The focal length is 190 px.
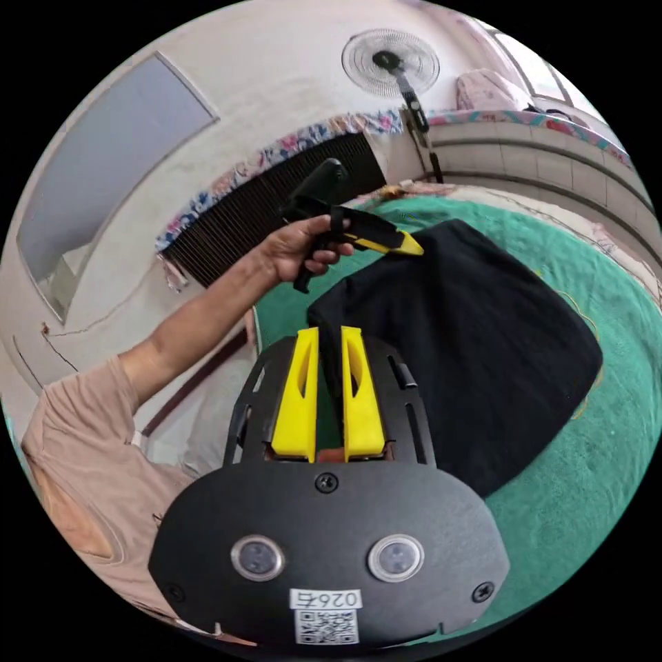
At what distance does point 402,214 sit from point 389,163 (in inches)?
37.71

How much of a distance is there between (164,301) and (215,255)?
0.543 metres

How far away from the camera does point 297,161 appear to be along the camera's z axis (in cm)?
85.3

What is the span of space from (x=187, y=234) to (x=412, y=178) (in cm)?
170.9

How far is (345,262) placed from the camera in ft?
1.937

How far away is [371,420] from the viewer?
6.8 cm

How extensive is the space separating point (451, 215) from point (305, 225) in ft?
1.789

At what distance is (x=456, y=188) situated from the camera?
61.9cm

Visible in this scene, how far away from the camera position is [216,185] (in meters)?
0.773

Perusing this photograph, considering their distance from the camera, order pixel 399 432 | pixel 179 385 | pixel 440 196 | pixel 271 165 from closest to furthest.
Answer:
1. pixel 399 432
2. pixel 440 196
3. pixel 271 165
4. pixel 179 385

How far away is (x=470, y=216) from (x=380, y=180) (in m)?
0.961

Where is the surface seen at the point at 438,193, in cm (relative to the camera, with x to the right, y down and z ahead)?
(45.8, -62.0, 64.2)

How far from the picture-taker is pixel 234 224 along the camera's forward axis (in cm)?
93.9

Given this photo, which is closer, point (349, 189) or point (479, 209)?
point (479, 209)

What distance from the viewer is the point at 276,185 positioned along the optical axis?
0.903 m

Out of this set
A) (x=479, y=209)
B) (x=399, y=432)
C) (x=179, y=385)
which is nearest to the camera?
(x=399, y=432)

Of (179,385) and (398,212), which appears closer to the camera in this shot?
(398,212)

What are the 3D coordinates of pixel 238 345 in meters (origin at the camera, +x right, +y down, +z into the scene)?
(-0.831, 0.087, 1.567)

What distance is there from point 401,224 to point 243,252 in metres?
0.916

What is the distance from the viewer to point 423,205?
0.592 metres

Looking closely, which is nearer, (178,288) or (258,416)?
(258,416)

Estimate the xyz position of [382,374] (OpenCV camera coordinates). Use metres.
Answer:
(0.022, 0.017, 0.086)

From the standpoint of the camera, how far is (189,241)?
0.875 metres
